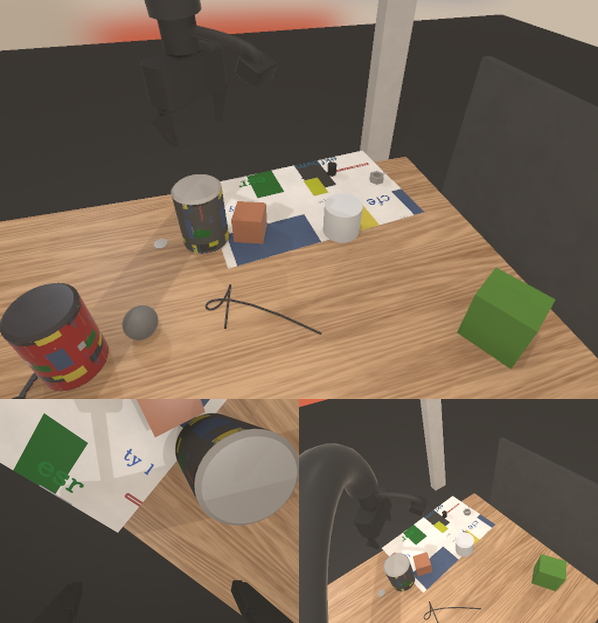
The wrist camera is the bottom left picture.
- Which way to the can from the tool tip, left or right?
- Right, judging by the image.
- camera view, up or down, to get the fingers pointed at the can
- Up, in its own frame.
- What is the remaining forward travel for the fingers to reach the can, in cm?
- About 4.6 centimeters.
